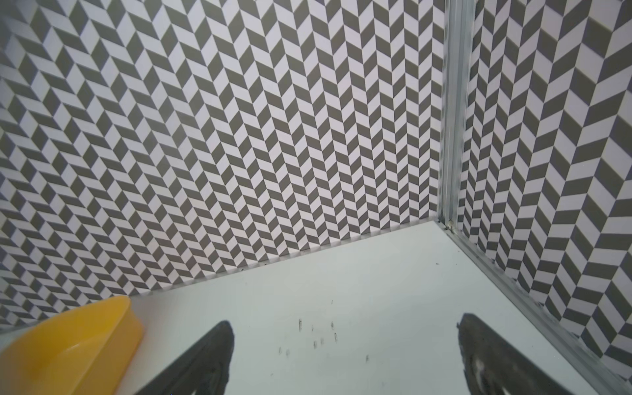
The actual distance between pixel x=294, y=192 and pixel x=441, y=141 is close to 30.5 cm.
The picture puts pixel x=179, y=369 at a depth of 6.6 cm.
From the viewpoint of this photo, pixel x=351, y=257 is 43.0 cm away.
